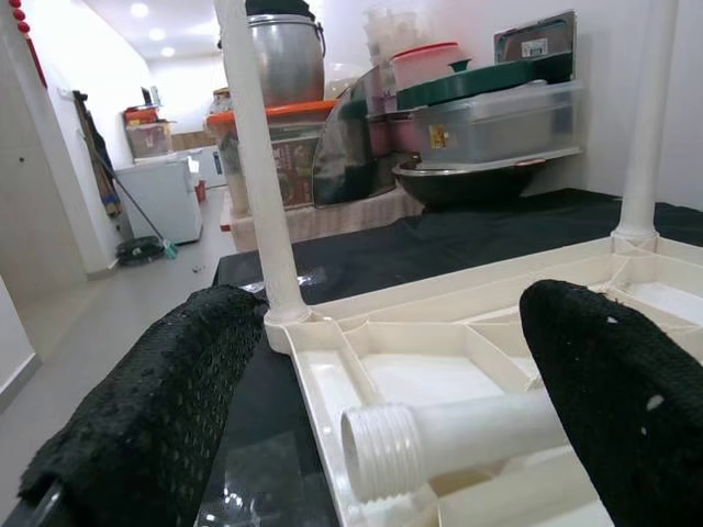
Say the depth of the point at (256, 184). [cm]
42.0
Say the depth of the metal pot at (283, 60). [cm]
113.1
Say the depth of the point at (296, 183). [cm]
117.2
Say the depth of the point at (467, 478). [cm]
24.1
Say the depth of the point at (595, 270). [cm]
53.6
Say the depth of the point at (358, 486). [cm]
21.5
